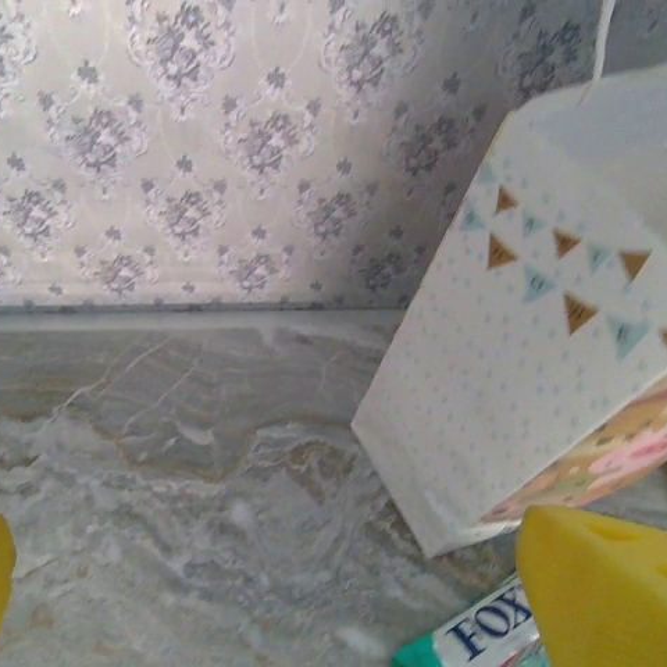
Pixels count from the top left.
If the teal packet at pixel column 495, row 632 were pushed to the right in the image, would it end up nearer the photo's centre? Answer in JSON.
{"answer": "no"}
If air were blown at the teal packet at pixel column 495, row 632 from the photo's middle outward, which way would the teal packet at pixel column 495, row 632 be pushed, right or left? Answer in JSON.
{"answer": "right"}
